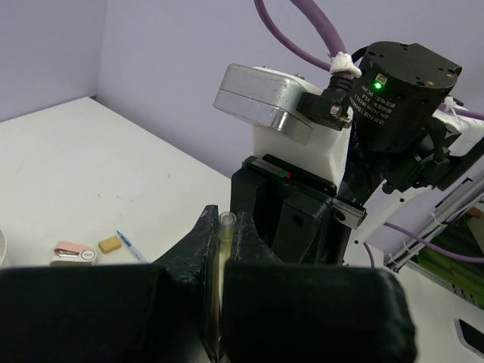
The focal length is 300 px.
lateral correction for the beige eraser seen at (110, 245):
Left: 22.9 cm
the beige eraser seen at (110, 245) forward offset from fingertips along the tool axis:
16.4 cm
